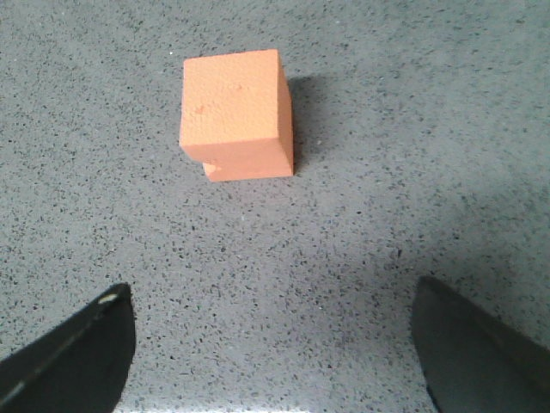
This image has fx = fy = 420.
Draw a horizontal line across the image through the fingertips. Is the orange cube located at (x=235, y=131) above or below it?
above
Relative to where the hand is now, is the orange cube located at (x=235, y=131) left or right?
left
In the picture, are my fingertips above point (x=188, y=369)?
yes
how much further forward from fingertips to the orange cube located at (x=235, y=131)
14.3 centimeters
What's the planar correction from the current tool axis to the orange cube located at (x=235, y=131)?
2.5 centimeters left; 2.1 centimeters up
